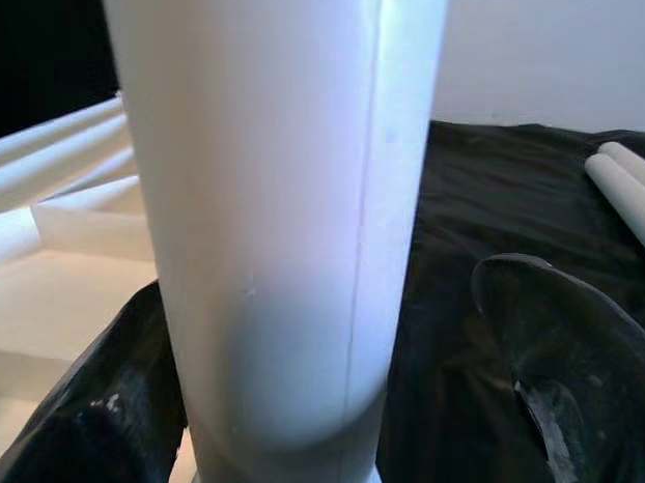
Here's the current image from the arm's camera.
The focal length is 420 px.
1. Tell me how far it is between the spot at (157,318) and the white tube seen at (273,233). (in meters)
Just about 0.032 m.
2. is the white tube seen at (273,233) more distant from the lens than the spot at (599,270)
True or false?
False.
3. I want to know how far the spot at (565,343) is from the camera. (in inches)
Roughly 2.6 in from the viewpoint.
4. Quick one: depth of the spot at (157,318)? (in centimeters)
It's about 6.9 cm away.
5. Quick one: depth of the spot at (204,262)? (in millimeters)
Depth: 53 mm.
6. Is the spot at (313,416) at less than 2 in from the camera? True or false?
False.
